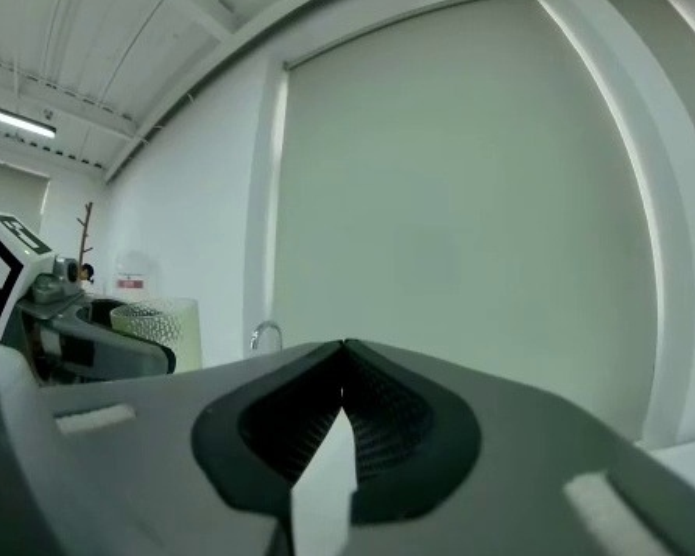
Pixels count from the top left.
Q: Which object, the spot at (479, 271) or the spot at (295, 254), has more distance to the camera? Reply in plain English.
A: Of the spot at (479, 271) and the spot at (295, 254), the more remote from the camera is the spot at (295, 254).
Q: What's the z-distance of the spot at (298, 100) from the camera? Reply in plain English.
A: From the viewpoint of this photo, the spot at (298, 100) is 126.3cm away.
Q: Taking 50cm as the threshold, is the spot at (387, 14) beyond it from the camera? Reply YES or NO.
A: YES
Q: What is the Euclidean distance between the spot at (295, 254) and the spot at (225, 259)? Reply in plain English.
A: Straight-line distance, the spot at (295, 254) to the spot at (225, 259): 43.3cm.
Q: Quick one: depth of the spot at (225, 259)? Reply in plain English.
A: The distance between the camera and the spot at (225, 259) comes out to 125.0cm.
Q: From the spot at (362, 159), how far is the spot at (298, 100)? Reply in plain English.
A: A string stretched from the spot at (362, 159) to the spot at (298, 100) would measure 76.1cm.
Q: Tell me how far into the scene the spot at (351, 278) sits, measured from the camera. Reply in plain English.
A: The distance between the camera and the spot at (351, 278) comes out to 103.7cm.
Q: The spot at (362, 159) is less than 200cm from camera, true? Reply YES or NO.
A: YES
